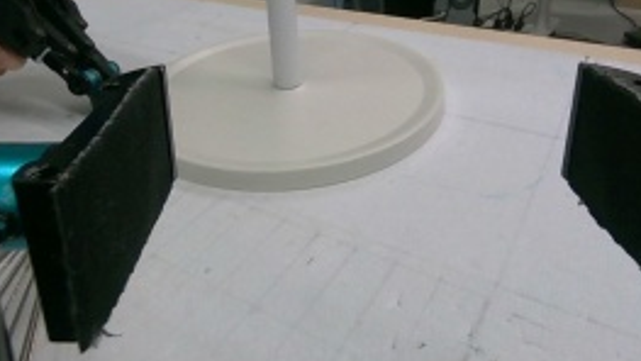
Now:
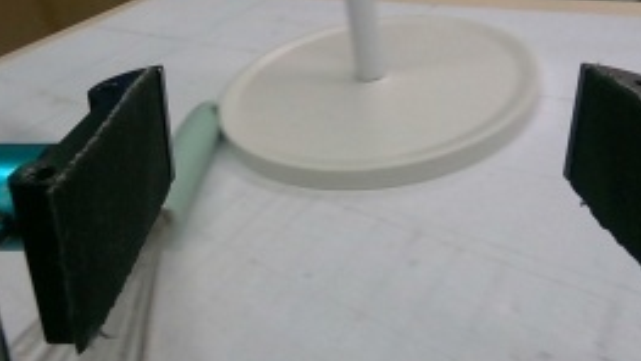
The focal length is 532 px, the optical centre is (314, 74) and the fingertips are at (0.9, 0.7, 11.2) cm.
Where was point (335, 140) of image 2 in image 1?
[246, 142]
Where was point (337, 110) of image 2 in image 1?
[251, 115]
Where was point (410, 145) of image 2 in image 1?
[318, 150]
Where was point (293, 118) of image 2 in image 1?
[207, 120]
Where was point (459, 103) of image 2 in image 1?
[368, 115]
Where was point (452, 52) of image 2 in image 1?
[366, 67]
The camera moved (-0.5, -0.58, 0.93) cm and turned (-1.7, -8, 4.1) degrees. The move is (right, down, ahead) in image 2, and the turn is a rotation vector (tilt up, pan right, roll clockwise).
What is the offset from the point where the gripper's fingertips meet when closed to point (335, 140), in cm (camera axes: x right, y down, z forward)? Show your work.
Same point in image 1: (246, 142)
Lens distortion: small
Without the rotation = (246, 142) rotated by (1.7, 8, -4.1) degrees = (325, 128)
Shift in y = 128 - 140 = -12 px
Pixels from centre = 128 - 74 = 54 px
Depth = (focal length · move down - pixels from centre · move ahead) / shift = (532 · (-0.58) - 54 · 0.93) / (-12) = (-308.56 - 50.22) / (-12) = -358.78 / (-12) = 29.9 cm
Right of the camera = (x - centre x) · depth / focal length = (335 - 314) · 29.9 / 532 = 1.2 cm
Down from the camera = (y - centre y) · depth / focal length = (140 - 74) · 29.9 / 532 = 3.7 cm
Offset = (right, down, depth) - fingertips = (1.2, 3.7, 29.9) - (0.9, 0.7, 11.2) = (0.3, 3.0, 18.7) cm
Would closing now pinch that exact spot? no
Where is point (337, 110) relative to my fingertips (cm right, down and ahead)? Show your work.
Same point in image 1: (251, 115)
Lens distortion: small
Without the rotation = (251, 115) rotated by (1.7, 8, -4.1) degrees = (328, 101)
Shift in x = 328 - 337 = -9 px, too small to triangulate
Depth by eye ≈ 32.2 cm
Right of the camera = (x - centre x) · depth / focal length = (337 - 314) · 32.2 / 532 = 1.4 cm
Down from the camera = (y - centre y) · depth / focal length = (110 - 74) · 32.2 / 532 = 2.2 cm
Offset = (right, down, depth) - fingertips = (1.4, 2.2, 32.2) - (0.9, 0.7, 11.2) = (0.5, 1.5, 21.0) cm
Would closing now pinch that exact spot? no
